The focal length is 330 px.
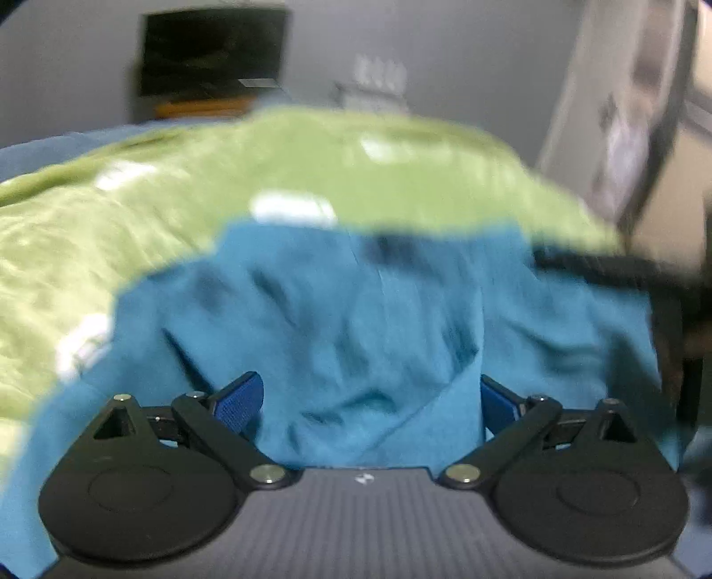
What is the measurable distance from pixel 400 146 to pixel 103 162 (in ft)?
1.91

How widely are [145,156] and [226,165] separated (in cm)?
17.9

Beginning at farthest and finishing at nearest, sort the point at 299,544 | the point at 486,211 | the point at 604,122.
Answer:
the point at 604,122 → the point at 486,211 → the point at 299,544

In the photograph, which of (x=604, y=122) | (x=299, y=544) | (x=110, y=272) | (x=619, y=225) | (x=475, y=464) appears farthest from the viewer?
(x=604, y=122)

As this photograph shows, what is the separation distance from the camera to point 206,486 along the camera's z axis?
2.04 inches

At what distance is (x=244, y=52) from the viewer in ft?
4.11

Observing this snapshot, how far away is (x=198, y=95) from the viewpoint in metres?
1.32

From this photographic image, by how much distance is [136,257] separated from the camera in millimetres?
314

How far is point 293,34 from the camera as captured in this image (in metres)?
1.34

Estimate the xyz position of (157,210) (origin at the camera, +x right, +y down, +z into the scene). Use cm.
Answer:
(-27.8, -12.0, 37.4)

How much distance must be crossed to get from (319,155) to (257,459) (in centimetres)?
58.5

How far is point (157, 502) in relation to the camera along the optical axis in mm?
44

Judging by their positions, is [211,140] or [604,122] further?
[604,122]

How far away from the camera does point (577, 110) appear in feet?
6.11

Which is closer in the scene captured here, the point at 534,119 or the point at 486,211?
the point at 486,211

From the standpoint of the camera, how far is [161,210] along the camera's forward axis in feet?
1.23

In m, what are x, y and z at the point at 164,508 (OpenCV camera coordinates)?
(-0.036, 0.038, 0.043)

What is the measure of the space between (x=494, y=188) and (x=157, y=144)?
0.70m

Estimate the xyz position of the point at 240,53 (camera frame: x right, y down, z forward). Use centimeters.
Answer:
(-62.0, -124.7, 124.5)

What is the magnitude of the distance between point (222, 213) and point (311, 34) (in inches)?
65.25

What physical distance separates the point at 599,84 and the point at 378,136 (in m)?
2.23

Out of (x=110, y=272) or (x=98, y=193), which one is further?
(x=98, y=193)

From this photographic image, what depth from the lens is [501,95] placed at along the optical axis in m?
1.92
